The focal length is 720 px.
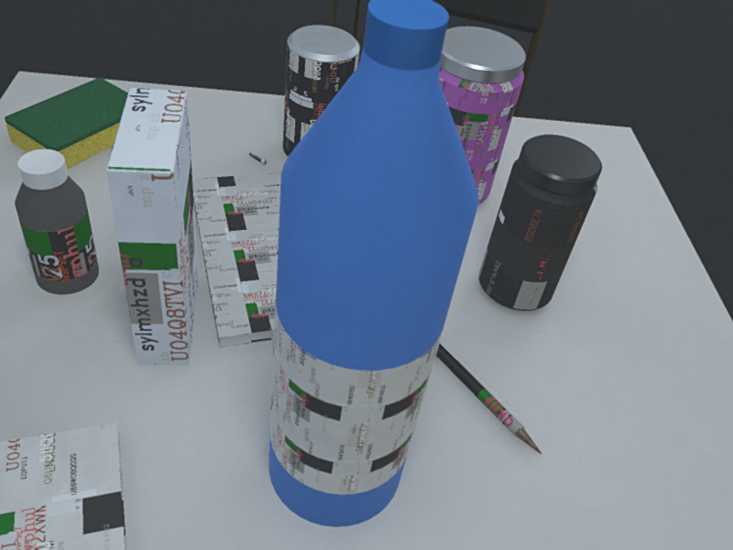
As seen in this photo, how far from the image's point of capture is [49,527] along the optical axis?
1.356ft

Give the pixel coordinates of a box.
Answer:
[156,223]

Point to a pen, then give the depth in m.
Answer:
[485,397], 0.523 m

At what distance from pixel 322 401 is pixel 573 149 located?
0.293 meters

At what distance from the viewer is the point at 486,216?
69.1 cm

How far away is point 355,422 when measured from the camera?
1.209ft

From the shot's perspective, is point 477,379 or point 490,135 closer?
point 477,379

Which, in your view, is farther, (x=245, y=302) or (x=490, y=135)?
(x=490, y=135)

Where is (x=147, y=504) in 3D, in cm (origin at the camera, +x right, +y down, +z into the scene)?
(-13.5, 14.1, 44.2)

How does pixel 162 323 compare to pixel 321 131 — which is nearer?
pixel 321 131

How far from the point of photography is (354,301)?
1.011ft

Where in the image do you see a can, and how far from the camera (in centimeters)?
(314, 76), 64.1 centimeters

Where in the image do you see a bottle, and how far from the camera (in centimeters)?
[55,225], 51.1 centimeters

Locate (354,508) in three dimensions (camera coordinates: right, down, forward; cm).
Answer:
(-0.7, 14.1, 43.3)

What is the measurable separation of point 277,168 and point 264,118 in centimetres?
9.0

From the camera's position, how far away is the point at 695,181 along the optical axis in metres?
2.479

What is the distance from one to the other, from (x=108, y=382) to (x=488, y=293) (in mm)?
306

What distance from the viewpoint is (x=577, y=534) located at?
46.2cm

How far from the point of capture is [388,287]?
30.2 centimetres

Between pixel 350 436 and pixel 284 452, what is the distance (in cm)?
5.8

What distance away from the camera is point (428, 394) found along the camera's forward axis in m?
0.529
